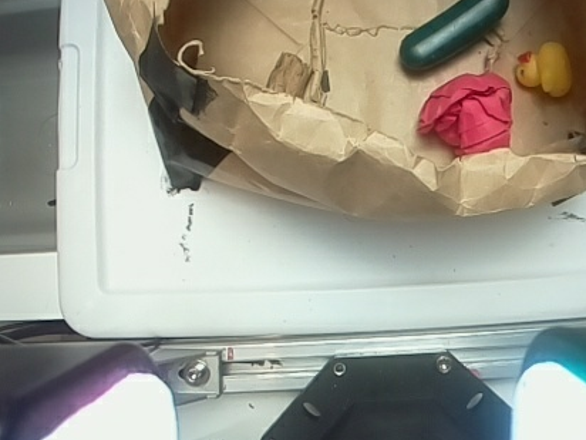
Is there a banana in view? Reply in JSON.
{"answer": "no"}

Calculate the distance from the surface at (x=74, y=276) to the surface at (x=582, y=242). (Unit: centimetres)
roughly 31.7 cm

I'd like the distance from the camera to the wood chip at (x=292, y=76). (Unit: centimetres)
Depth: 28.0 cm.

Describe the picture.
A torn brown paper bag holding a yellow rubber duck, a crumpled pink item, a dark green rounded object and a piece of wood rests on a white plastic surface, with gripper parts at the bottom.

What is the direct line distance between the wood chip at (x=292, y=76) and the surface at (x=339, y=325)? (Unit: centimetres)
It comes to 15.2 cm.

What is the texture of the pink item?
It is crumpled and full of folds.

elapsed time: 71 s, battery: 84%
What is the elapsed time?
71 s

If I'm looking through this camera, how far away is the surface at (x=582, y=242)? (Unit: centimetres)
The depth is 27.0 cm.

